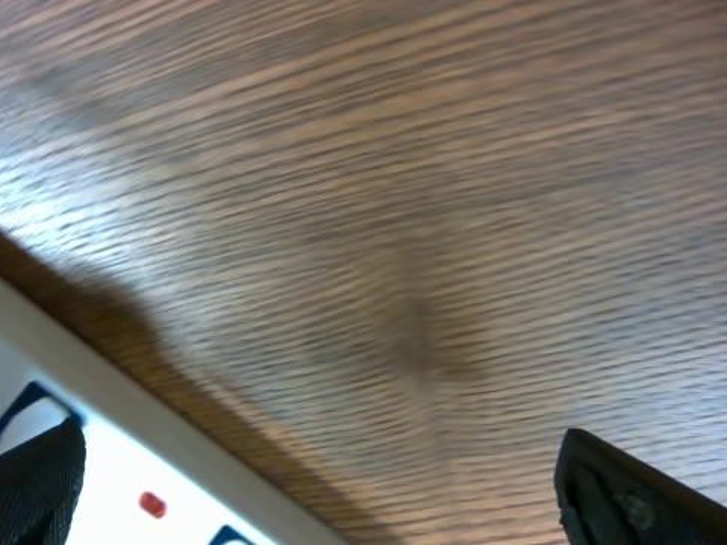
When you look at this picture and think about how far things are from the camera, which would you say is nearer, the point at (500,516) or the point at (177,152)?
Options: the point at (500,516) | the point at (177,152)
the point at (177,152)
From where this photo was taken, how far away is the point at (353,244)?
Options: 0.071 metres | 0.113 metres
0.113 metres
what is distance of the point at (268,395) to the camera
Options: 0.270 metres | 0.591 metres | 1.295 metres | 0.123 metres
0.123 metres
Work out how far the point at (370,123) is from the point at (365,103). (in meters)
0.004 metres
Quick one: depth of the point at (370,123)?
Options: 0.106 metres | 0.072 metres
0.106 metres
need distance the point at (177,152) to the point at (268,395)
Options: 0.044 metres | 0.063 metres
0.063 metres
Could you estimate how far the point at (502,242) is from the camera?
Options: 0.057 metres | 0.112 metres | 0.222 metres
0.112 metres
